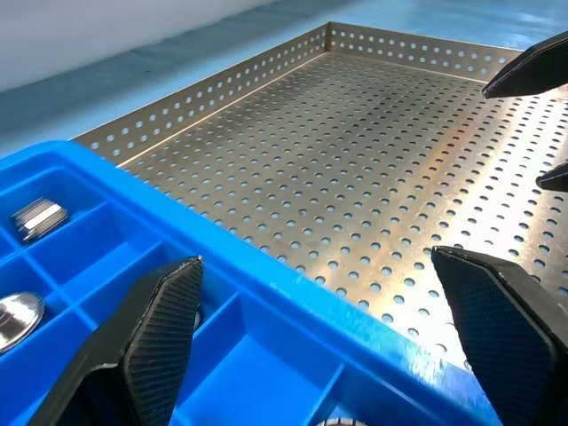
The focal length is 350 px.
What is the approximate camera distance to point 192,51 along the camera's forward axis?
54.9 centimetres

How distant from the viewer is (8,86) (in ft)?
1.531

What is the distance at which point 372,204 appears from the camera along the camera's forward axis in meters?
0.261

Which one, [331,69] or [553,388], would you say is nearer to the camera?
[553,388]

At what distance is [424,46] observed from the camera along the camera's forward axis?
437 millimetres

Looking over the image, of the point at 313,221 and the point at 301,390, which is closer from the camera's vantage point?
the point at 301,390

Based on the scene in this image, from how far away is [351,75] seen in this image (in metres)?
0.445

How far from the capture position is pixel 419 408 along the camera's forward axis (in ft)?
0.381

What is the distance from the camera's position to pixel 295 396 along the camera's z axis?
0.522 feet

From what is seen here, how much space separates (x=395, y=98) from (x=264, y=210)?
9.22 inches

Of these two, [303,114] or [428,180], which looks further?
[303,114]

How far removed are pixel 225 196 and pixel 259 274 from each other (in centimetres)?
13.9

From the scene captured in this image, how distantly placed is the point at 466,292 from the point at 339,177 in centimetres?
20.5

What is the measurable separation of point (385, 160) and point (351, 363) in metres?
0.213

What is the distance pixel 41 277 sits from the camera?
0.186 meters

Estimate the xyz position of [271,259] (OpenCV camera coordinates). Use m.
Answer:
(-0.006, 0.019, 0.151)

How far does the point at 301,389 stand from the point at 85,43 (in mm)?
587

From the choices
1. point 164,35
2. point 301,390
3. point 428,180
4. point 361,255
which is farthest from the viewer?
point 164,35

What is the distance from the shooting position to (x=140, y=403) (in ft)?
0.213

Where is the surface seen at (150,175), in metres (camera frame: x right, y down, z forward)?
(-0.116, -0.036, 0.298)

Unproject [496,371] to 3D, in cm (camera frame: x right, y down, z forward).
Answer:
(4.6, 3.4, 7.5)

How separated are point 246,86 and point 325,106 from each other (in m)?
0.100

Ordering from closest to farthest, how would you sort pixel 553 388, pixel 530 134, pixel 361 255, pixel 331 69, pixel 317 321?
pixel 553 388 < pixel 317 321 < pixel 361 255 < pixel 530 134 < pixel 331 69
